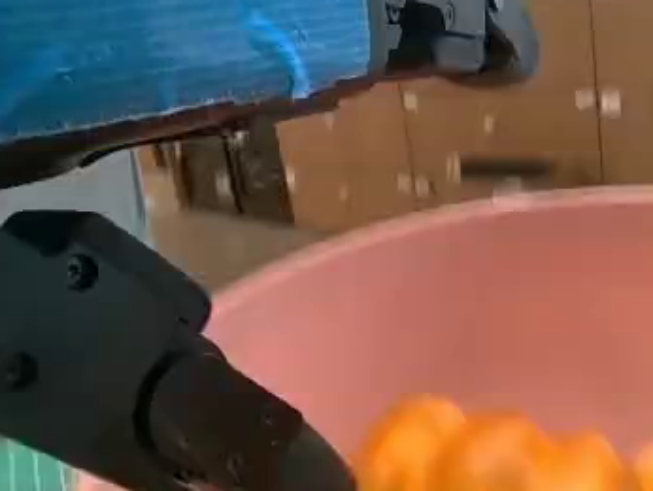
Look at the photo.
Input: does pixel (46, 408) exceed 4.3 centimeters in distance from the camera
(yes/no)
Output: yes
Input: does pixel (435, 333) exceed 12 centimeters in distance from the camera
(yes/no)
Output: yes
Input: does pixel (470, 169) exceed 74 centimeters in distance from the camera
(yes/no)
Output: yes
